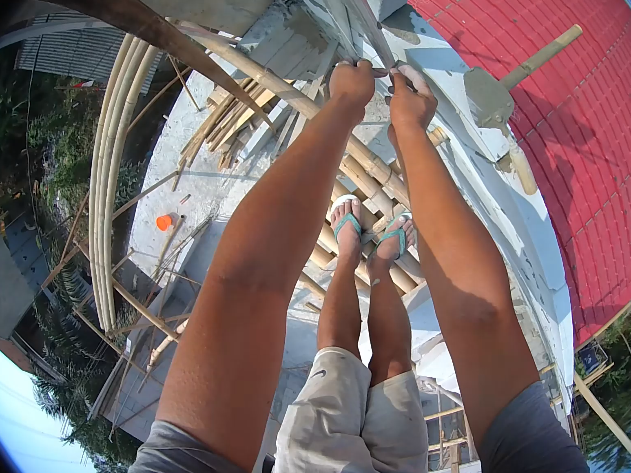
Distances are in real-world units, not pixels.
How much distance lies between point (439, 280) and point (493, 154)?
305 millimetres

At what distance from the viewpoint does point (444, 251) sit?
9.86 inches

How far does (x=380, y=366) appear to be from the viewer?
0.50 meters

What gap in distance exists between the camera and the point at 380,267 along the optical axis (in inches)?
31.81

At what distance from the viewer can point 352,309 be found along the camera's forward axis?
0.64 m

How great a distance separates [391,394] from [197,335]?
0.45m

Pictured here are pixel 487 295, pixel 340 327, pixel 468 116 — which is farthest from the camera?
pixel 340 327

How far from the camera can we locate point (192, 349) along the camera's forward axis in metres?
0.15

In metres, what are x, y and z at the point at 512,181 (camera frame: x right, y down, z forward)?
(0.398, -0.113, 0.386)

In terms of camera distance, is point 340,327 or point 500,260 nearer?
point 500,260

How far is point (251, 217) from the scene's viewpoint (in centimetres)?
20.8

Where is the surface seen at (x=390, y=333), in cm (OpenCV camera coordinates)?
(18.4, 23.9, 56.5)

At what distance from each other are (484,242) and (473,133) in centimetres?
26.4

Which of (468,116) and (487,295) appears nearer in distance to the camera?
(487,295)

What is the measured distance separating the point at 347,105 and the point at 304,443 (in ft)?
1.81

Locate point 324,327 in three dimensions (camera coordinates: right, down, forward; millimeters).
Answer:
(20, 221, 584)

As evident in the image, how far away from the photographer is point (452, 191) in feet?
0.88

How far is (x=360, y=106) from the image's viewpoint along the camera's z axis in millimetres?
305

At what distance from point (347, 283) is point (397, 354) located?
0.862ft

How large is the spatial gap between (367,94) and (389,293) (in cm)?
56.4

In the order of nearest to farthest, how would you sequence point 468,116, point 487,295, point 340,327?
point 487,295, point 468,116, point 340,327

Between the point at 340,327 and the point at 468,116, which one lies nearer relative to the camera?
the point at 468,116

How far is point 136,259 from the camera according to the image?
344.6 centimetres
